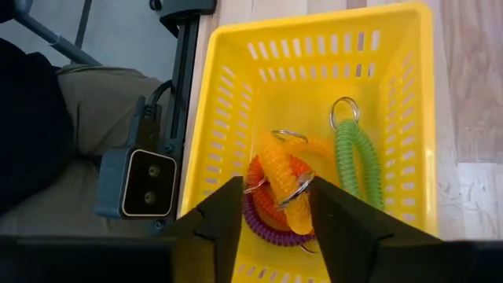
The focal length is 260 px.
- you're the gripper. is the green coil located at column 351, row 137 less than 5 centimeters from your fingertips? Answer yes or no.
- no
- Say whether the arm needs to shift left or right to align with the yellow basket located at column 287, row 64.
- right
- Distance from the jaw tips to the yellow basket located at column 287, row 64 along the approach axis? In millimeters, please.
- about 77 millimeters
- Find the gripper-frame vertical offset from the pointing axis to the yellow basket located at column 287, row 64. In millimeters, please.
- 45 millimeters up
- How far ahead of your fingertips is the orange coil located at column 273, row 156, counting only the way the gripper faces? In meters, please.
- about 0.034 meters
